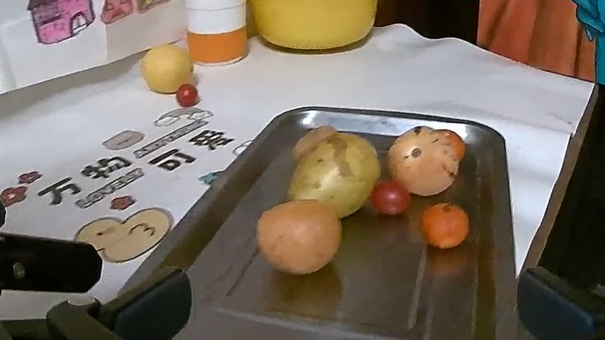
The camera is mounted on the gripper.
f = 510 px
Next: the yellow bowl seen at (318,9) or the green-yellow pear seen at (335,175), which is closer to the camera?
The green-yellow pear
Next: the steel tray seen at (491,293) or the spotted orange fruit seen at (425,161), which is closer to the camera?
The steel tray
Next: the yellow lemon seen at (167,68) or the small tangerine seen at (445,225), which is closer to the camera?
The small tangerine
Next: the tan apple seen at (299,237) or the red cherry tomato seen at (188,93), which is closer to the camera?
The tan apple
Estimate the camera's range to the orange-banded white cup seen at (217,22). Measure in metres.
0.606 metres
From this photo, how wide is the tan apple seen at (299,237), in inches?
1.9 inches
